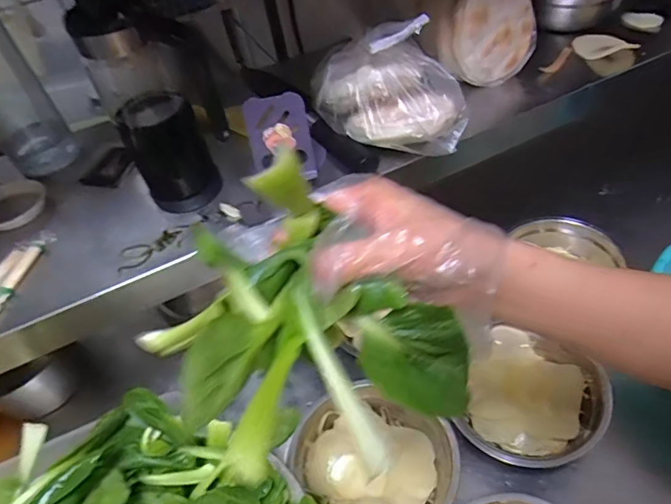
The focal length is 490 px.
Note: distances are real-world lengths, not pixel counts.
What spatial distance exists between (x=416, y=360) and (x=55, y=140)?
529mm

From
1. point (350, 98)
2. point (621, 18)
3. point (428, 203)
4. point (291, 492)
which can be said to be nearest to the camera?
point (428, 203)

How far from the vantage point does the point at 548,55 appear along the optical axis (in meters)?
0.68

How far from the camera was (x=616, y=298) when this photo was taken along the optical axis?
30.6 cm

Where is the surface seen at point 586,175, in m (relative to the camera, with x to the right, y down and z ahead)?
(0.411, -0.124, 0.784)

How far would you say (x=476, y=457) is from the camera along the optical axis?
1.901 ft

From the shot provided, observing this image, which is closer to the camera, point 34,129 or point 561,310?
point 561,310

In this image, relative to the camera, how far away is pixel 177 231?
49.6 cm

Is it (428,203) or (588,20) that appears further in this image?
(588,20)

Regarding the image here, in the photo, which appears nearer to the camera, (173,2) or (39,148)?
(39,148)

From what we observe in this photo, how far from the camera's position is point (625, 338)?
31.4 cm

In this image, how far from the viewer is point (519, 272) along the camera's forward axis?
28.7 cm

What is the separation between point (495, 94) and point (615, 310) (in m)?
0.35

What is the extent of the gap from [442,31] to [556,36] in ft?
0.68

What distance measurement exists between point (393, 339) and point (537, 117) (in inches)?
16.13

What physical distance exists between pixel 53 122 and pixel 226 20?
1.323 feet

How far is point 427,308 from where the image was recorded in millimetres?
266

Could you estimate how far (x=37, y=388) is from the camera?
2.328 feet

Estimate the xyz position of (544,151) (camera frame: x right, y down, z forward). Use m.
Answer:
(0.308, -0.147, 0.709)

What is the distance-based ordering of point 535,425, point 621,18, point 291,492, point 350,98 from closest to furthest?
1. point 291,492
2. point 350,98
3. point 535,425
4. point 621,18

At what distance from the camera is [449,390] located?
27.8 cm

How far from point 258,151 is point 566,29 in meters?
0.44

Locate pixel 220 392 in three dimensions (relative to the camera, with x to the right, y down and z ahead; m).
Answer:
(-0.042, 0.053, 0.188)
